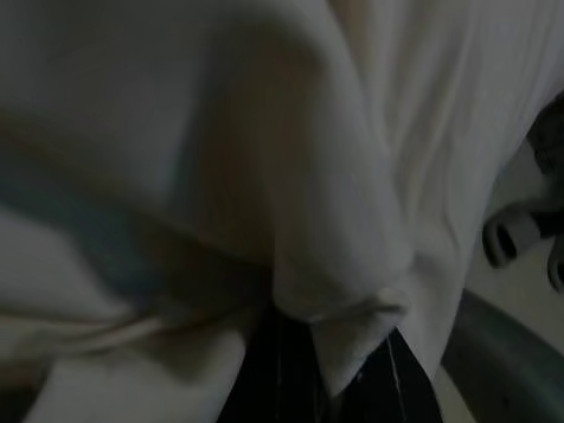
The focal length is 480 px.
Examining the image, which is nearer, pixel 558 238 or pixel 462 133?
pixel 462 133

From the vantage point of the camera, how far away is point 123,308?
7.4 centimetres

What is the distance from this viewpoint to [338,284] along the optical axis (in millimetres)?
70

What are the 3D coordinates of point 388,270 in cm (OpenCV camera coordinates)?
(1.5, 0.9, 6.9)

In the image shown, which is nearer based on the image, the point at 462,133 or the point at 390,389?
the point at 390,389

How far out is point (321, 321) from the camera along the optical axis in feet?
0.24

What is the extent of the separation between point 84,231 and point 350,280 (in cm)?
3.9

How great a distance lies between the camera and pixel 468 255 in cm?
10.2

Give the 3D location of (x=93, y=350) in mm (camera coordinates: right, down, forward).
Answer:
(-29, 21, 72)

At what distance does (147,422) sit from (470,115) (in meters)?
0.08

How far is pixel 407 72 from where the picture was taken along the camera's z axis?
92 millimetres

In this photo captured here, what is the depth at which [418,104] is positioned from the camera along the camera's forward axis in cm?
9.3

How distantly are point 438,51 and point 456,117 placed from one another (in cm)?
1.4

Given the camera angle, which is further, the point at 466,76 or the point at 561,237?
the point at 561,237

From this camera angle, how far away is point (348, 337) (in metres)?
0.07

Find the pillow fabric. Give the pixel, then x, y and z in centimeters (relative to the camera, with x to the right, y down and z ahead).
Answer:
(352, 303), at (1.1, 1.4, 7.1)

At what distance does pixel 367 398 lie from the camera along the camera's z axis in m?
0.07
